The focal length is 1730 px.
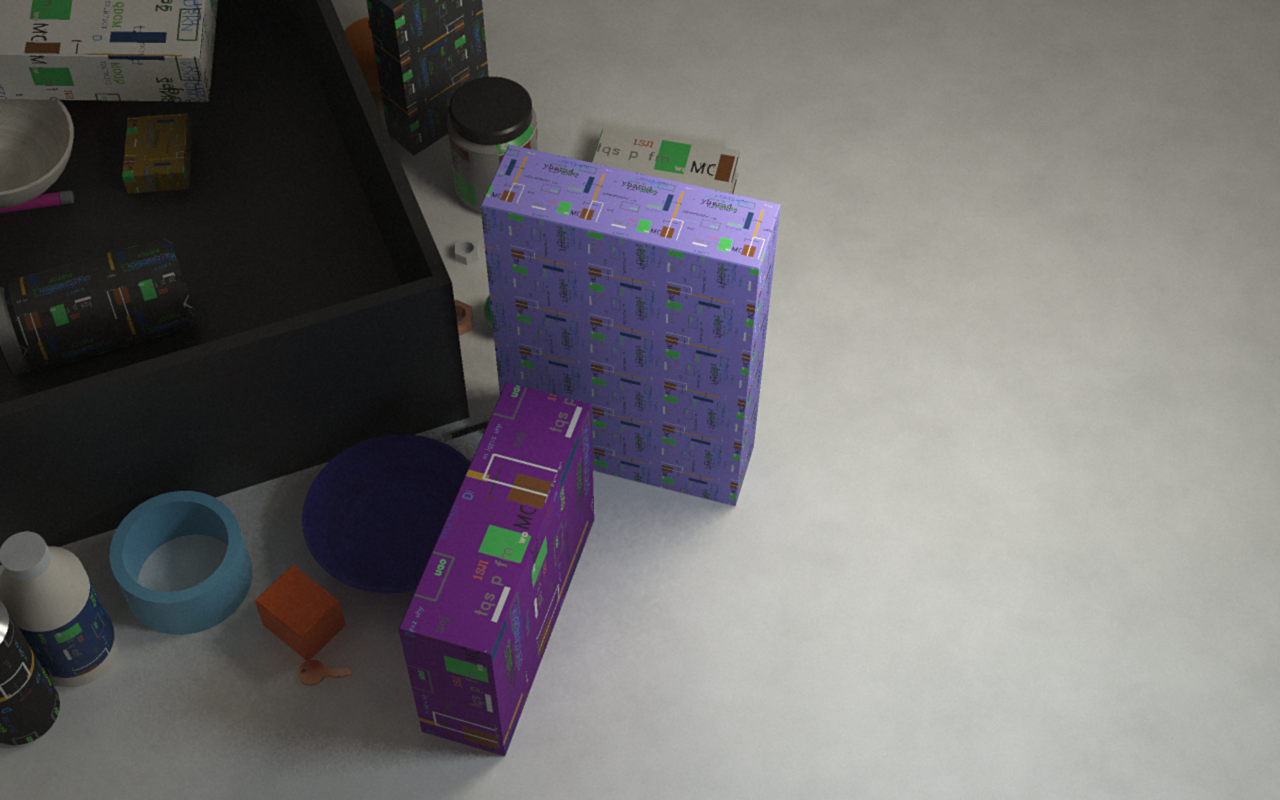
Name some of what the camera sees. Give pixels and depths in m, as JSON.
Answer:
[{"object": "box", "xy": [157, 153], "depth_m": 1.506}]

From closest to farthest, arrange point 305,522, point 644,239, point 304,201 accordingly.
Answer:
point 644,239 → point 305,522 → point 304,201

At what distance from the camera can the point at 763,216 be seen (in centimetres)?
112.3

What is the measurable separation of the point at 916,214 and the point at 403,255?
0.450 m

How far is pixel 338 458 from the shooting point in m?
1.312

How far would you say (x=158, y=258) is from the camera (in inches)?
53.91

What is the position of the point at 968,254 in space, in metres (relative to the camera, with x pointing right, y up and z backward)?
(0.280, 0.124, -1.480)

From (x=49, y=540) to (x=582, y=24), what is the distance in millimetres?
692

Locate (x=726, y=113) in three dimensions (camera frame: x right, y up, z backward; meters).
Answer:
(0.079, 0.260, -1.574)

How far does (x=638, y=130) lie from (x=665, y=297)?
448 mm

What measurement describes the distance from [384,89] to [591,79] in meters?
0.202

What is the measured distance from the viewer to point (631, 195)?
1.133 metres

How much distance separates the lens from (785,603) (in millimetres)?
1285

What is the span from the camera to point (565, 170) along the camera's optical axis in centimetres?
114.5

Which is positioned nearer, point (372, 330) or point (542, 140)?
point (372, 330)

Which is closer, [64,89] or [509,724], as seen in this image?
[509,724]

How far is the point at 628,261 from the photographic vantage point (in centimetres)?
113.0

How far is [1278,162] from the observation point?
5.064ft
